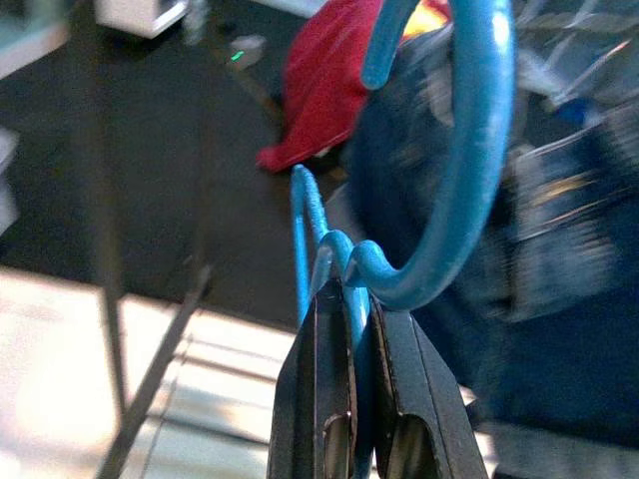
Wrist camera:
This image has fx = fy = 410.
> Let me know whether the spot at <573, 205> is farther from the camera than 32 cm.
Nope.
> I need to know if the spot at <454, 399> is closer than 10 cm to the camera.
Yep.
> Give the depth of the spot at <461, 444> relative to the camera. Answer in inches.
Around 2.5 in.
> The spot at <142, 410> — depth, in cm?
Around 66.1 cm.
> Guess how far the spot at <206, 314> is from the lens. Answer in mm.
Around 919 mm.
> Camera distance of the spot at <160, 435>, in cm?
Around 75.4 cm.
